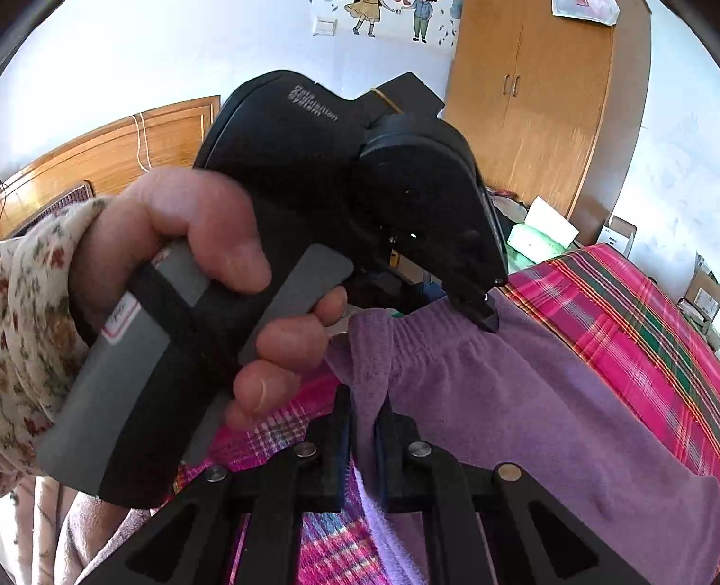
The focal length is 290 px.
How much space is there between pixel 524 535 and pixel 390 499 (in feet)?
0.12

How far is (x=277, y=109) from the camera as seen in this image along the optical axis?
62 mm

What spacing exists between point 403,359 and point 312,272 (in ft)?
0.24

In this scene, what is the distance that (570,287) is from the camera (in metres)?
0.26

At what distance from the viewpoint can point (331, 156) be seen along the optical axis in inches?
2.92

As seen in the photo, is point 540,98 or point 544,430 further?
point 540,98

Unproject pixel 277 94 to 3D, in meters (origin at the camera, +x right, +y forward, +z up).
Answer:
(-0.021, 0.060, 0.051)

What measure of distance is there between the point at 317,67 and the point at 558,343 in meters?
1.28

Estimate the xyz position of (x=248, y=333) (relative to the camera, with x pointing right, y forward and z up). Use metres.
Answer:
(-0.030, 0.073, -0.011)

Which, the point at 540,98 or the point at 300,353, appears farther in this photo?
the point at 540,98

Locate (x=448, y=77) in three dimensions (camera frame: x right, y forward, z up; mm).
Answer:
(442, 1131, 1108)

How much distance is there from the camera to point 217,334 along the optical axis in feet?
0.22

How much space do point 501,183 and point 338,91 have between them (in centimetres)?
80.4

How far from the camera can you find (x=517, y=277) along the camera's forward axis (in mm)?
257

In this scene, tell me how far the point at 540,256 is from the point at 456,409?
1.851 ft

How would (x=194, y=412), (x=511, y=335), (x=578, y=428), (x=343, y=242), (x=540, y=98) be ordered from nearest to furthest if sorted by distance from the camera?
(x=194, y=412) < (x=343, y=242) < (x=578, y=428) < (x=511, y=335) < (x=540, y=98)

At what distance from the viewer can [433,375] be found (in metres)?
0.14

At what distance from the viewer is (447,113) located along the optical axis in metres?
1.25

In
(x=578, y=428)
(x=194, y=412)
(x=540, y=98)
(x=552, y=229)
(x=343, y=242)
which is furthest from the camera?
(x=540, y=98)

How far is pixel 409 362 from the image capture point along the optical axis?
0.458ft

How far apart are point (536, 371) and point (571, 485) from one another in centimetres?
7.5

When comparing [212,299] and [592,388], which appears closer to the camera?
[212,299]

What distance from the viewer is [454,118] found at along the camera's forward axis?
1.22m
